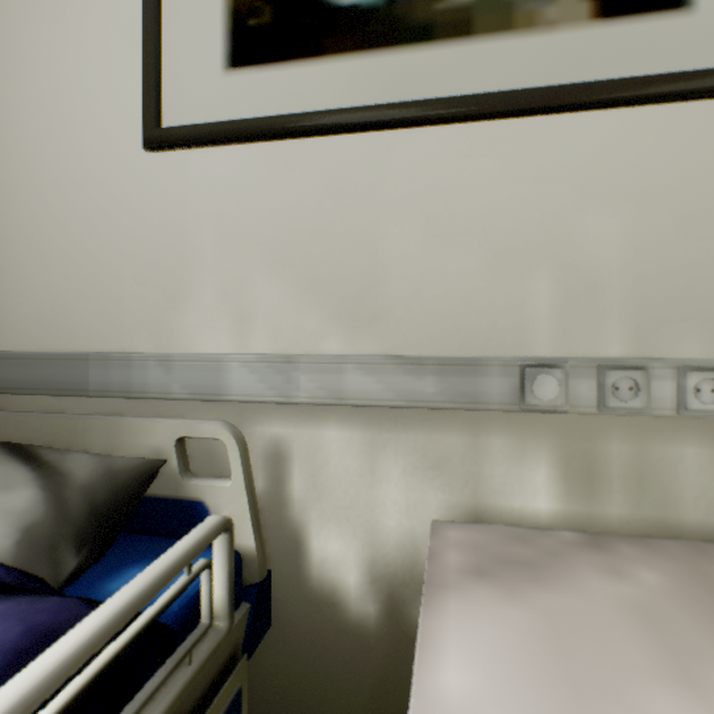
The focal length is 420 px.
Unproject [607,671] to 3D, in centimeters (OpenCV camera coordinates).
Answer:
(26, 33, 45)

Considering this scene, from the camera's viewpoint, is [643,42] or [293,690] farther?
[293,690]

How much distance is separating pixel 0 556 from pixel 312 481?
50 centimetres

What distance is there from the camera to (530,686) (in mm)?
435

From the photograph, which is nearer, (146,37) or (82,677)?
(82,677)

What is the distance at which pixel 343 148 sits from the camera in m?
0.86

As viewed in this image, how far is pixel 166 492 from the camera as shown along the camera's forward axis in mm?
914

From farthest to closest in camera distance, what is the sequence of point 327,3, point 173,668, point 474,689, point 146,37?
point 146,37
point 327,3
point 173,668
point 474,689

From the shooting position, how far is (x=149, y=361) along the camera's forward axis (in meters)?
0.94

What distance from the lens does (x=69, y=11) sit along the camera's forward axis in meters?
0.99

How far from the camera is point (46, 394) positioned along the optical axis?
3.29 feet

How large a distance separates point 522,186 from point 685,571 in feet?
2.25

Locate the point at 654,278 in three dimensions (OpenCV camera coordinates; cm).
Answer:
(54, -14, 74)

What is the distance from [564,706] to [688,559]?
41 cm

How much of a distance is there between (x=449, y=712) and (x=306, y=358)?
58cm

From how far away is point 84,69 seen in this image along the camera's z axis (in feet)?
3.25

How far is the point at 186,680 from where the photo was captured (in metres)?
0.61

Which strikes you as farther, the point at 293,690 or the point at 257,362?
the point at 293,690

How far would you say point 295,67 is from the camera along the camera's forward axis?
2.82 feet

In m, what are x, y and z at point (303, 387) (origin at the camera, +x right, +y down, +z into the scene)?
(-0.11, 0.06, 0.86)

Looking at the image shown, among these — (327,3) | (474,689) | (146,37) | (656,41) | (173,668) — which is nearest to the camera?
(474,689)

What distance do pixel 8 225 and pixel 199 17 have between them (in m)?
0.69

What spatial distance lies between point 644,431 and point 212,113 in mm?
1088
